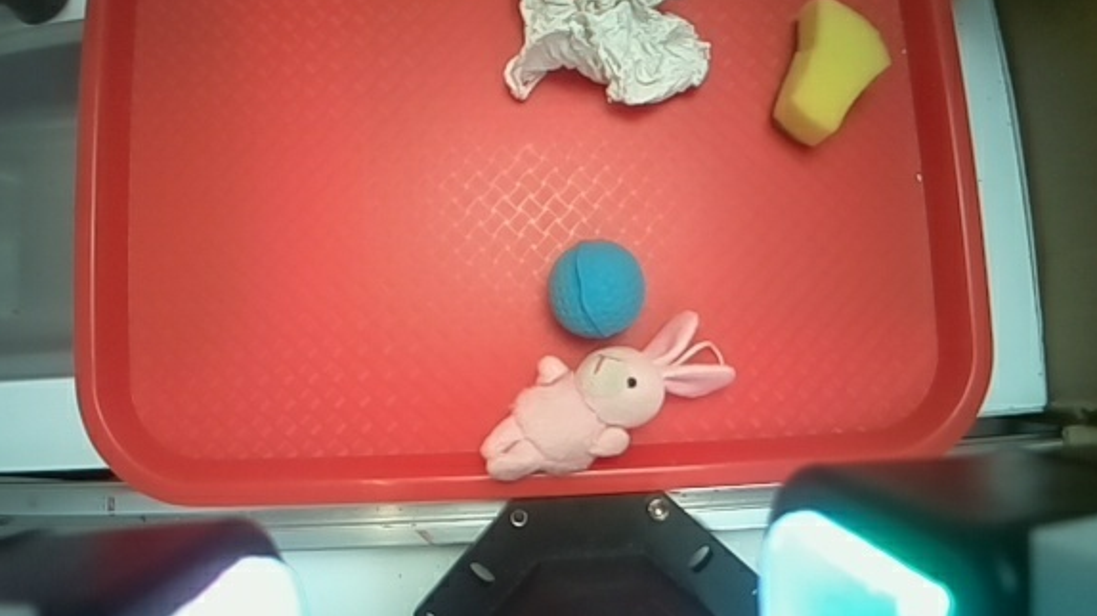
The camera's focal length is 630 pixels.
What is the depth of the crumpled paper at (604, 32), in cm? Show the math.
Actual size ≈ 8.2 cm
Edges: (524, 26), (703, 41)
Size in the image = sqrt((703 - 524)^2 + (41 - 26)^2) = 180 px
Distance from the camera = focal length * actual size / size in the image = 630 * 8.2 / 180 = 28.7 cm
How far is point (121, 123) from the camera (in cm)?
28.1
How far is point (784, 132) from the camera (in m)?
0.29
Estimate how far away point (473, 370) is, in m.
0.28
